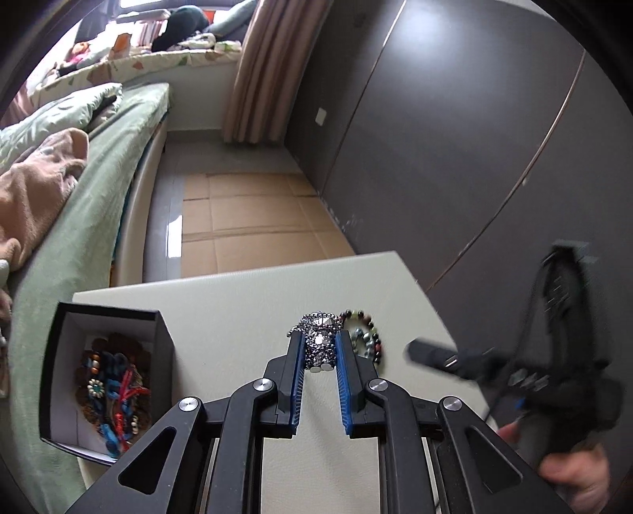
- I need to know: is the spot at pixel [262, 157] nearer the camera than the curtain at [269, 67] is? (yes/no)
- No.
- Depth reading at the desk at [237, 308] (meters)? Tell me briefly.
- Depth: 0.231 meters.
- So which is further, the spot at pixel [198, 261] or the spot at pixel [372, 206]? Answer in a sentence.
- The spot at pixel [372, 206] is deeper.
- How far is the spot at pixel [351, 252] from me, looking through this camera (meters)? Tell me briefly.
- About 1.026 meters.
- How far into the scene is the spot at pixel [196, 268], counting from the camera (meters)? Answer in a sentence.
- The depth is 0.748 meters.
